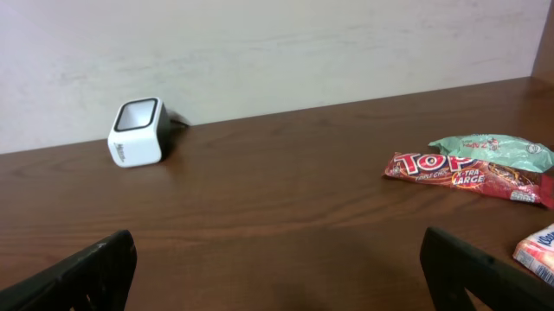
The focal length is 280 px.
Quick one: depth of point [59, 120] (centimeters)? 59.7 centimeters
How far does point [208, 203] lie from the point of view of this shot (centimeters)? 38.2 centimeters
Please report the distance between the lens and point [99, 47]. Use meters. 0.526 meters
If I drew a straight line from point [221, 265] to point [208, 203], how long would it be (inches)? 4.2 inches
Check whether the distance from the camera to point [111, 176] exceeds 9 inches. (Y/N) Y
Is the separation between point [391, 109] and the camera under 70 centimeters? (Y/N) Y
